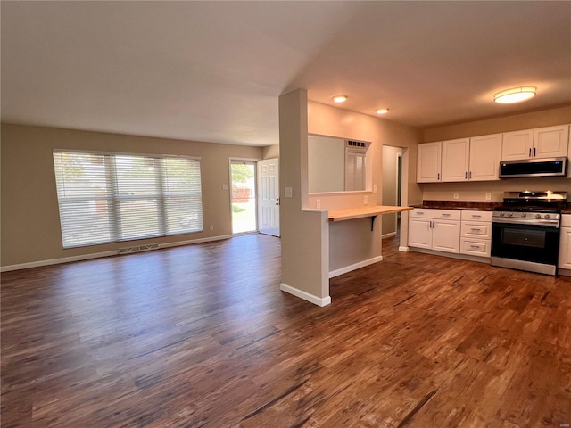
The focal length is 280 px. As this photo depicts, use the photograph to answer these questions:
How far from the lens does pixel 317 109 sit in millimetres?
3498

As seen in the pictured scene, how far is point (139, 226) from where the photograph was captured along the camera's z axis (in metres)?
5.90

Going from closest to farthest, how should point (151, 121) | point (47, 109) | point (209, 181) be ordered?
point (47, 109)
point (151, 121)
point (209, 181)

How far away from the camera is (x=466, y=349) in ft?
7.23

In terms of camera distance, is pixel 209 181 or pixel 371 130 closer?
pixel 371 130

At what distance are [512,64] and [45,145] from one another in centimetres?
648

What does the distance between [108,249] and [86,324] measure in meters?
3.17

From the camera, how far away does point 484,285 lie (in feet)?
11.6

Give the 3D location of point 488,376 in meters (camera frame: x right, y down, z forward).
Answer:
(1.36, 1.09, 1.90)

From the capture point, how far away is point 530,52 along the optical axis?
2.33 m

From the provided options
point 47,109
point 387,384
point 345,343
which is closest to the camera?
point 387,384

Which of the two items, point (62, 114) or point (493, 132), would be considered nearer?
point (62, 114)

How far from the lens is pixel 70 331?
2633mm

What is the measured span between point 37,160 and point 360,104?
524 cm

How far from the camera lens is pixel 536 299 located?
3.10 meters

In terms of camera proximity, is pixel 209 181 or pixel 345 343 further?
pixel 209 181

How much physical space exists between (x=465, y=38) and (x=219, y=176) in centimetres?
570

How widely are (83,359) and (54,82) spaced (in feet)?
8.52

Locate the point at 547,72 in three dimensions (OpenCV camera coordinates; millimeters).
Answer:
(2564, -1385, 2773)

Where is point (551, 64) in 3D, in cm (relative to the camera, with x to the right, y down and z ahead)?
(243, -136, 258)

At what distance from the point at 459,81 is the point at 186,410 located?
12.2 feet

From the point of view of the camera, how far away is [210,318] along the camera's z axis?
111 inches

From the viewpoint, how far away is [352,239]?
421cm
